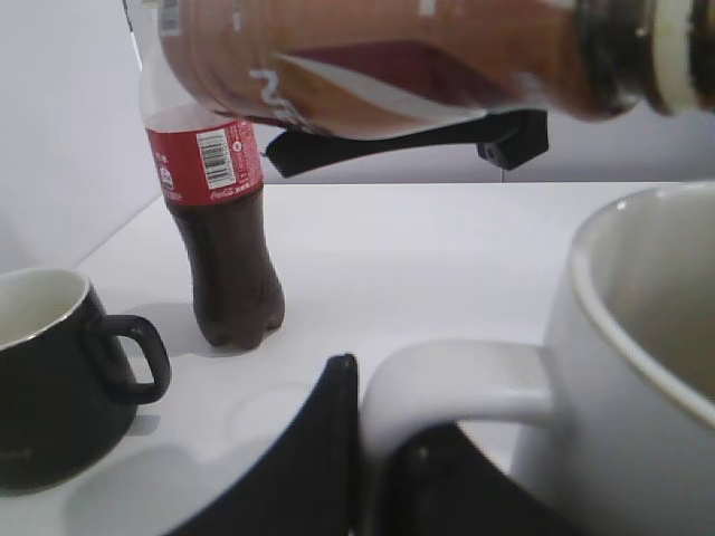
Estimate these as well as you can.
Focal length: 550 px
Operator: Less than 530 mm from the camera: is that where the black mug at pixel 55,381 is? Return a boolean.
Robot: True
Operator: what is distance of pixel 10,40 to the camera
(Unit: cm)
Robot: 43.0 cm.
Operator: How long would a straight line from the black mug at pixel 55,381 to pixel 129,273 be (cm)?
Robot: 21.8 cm.
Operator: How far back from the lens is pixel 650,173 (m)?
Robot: 0.597 m.
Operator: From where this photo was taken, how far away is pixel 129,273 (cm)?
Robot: 47.9 cm.
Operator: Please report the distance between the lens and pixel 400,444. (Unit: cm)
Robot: 8.3 cm.
